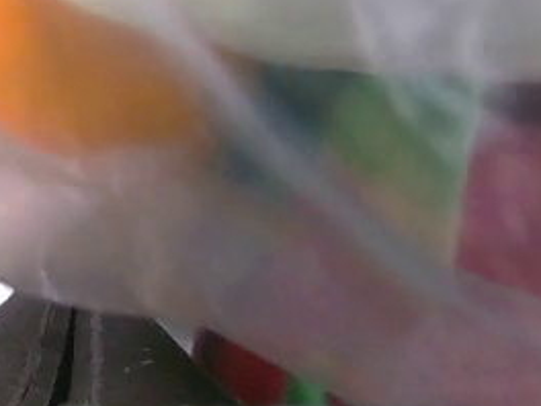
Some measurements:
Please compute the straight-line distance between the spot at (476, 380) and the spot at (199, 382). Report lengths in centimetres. around 8.8 cm
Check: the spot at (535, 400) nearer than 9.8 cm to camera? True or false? false
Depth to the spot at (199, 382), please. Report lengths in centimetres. around 8.4 cm
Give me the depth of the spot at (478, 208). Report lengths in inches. around 6.0 in
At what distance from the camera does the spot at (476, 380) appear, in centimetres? around 15.9 cm
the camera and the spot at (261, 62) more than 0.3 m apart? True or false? false
